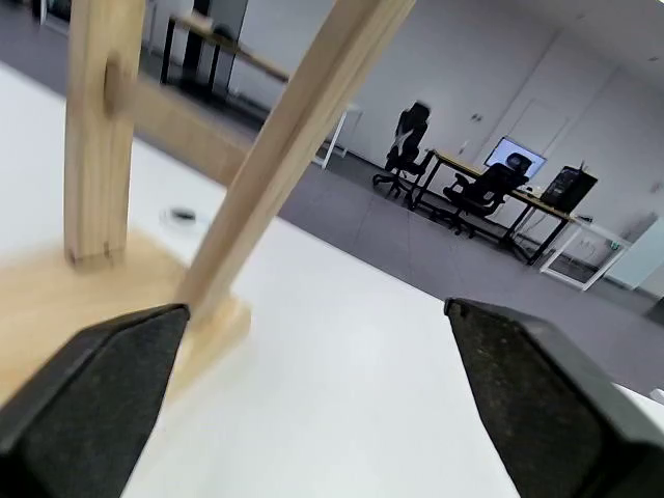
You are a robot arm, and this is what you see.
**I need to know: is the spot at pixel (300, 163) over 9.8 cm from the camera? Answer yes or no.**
Yes

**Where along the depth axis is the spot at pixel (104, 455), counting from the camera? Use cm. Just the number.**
6.2

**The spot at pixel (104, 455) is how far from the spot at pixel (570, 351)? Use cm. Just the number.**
9.4

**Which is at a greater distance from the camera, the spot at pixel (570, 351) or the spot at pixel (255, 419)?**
spot at pixel (255, 419)

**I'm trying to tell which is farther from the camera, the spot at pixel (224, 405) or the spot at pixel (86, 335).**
spot at pixel (224, 405)

